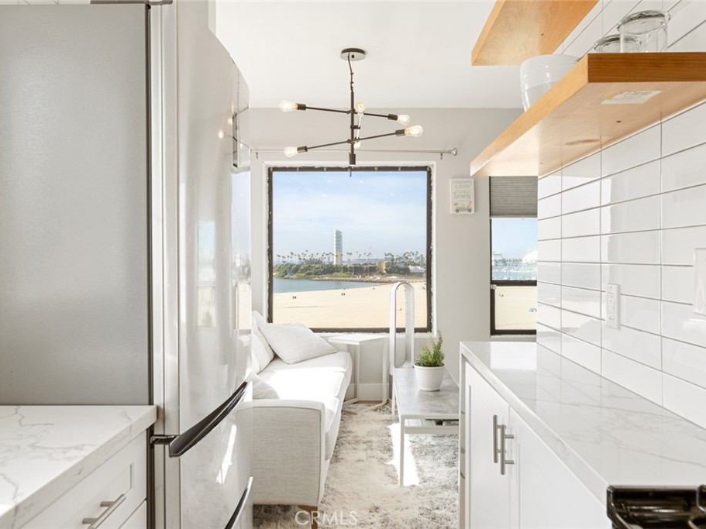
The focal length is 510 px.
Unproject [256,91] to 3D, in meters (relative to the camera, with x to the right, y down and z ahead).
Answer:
(-0.79, -1.41, 4.14)

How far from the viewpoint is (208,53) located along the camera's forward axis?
1.40 m

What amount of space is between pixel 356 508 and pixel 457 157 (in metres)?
3.21

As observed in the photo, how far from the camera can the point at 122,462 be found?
113cm

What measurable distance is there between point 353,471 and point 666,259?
7.68 feet

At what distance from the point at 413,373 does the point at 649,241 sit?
2.65 m

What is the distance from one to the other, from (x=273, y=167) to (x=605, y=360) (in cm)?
396

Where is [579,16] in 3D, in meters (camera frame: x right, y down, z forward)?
(0.70, -0.77, 1.56)

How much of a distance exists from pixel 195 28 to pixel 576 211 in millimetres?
1243

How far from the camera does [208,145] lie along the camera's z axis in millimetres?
1403

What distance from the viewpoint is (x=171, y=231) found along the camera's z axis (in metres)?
1.27

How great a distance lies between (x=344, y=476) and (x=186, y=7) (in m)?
2.49

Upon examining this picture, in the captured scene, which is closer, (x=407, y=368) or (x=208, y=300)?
(x=208, y=300)

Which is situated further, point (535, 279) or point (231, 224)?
point (535, 279)

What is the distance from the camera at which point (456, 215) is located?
4.67 meters

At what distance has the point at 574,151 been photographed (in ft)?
4.99

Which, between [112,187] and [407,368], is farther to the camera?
[407,368]

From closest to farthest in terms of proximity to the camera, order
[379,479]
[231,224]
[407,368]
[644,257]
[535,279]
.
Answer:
[644,257], [231,224], [379,479], [407,368], [535,279]

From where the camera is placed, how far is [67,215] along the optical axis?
1.27m

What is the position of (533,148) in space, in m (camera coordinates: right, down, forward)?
(0.53, -0.34, 1.48)

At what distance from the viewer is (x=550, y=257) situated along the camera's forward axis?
183 cm

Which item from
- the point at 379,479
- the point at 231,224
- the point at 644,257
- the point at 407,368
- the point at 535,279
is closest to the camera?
the point at 644,257

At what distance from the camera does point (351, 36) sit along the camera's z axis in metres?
3.11
